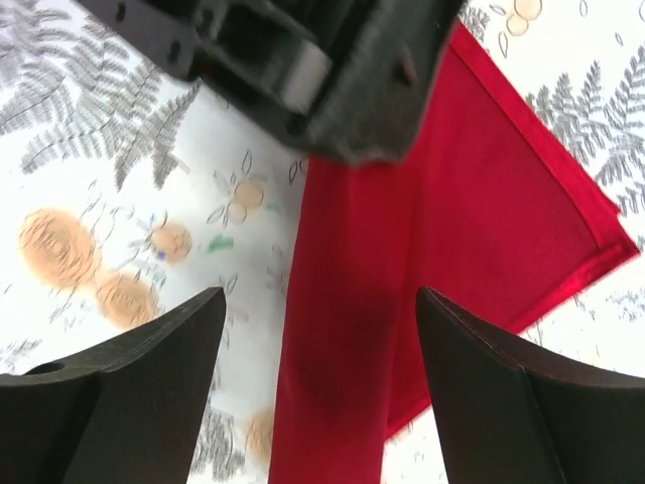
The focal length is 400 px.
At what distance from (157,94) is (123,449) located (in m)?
0.142

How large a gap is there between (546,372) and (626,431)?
0.070 ft

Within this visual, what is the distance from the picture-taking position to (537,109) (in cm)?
15.7

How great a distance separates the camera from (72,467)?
6.5cm

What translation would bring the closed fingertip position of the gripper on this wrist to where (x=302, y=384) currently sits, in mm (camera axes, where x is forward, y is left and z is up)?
(30, 8, -44)

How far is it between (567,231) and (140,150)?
188mm

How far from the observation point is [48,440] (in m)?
0.058

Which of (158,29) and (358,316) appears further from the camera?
(358,316)

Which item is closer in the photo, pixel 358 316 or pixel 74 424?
pixel 74 424

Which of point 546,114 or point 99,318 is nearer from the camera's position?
point 546,114

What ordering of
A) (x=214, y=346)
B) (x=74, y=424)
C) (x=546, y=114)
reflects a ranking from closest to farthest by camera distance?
(x=74, y=424) → (x=214, y=346) → (x=546, y=114)

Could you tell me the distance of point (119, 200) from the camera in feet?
0.590

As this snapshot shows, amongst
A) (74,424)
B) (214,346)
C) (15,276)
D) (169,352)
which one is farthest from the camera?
(15,276)

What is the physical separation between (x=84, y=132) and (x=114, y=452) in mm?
150

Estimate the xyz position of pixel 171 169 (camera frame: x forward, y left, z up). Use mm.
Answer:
(175, 67, 34)

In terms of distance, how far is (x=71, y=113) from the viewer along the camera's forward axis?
0.172m

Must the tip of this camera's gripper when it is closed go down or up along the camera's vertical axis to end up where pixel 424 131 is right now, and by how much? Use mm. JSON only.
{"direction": "up", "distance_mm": 66}

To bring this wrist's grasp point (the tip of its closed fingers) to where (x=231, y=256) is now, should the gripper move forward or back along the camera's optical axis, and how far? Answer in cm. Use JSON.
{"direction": "forward", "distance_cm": 3.3}

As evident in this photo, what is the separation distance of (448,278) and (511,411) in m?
0.106

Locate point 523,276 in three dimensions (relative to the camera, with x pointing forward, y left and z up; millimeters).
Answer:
(174, -88, -13)

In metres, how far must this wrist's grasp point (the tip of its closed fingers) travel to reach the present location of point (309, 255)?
0.025

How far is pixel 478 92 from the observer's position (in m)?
0.157

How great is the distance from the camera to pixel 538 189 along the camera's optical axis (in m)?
0.164

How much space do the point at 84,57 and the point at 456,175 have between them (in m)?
0.165

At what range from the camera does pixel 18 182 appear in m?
0.181

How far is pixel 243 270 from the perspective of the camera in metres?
0.184

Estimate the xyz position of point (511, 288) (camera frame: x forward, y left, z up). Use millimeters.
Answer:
(175, -84, -19)
